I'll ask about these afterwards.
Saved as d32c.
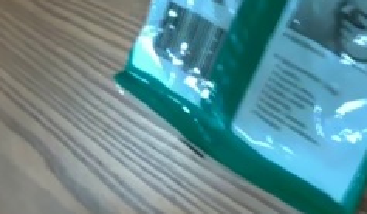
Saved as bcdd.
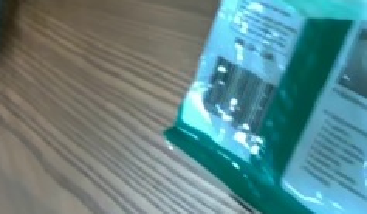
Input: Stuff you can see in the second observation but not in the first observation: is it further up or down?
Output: up
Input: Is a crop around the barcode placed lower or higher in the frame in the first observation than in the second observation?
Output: higher
